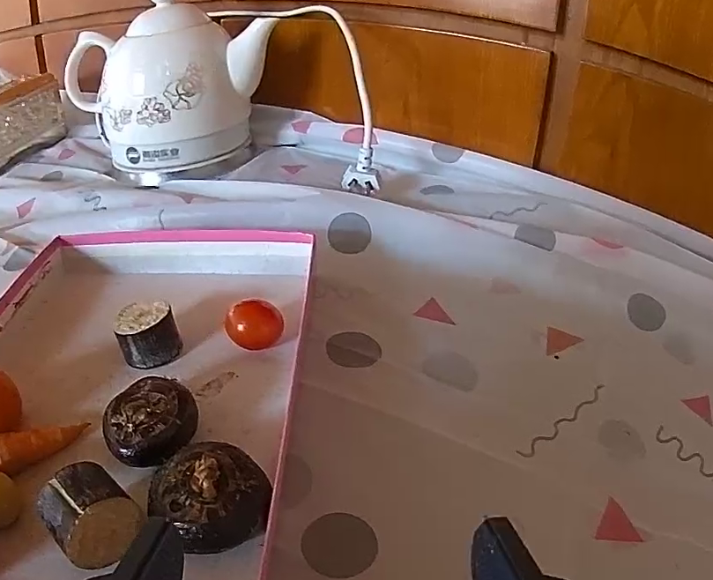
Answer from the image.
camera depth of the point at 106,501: 16.6 centimeters
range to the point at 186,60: 44.7 centimeters
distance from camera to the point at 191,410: 22.7 centimeters
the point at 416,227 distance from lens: 38.5 centimeters
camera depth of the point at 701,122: 39.8 centimeters
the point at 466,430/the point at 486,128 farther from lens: The point at 486,128
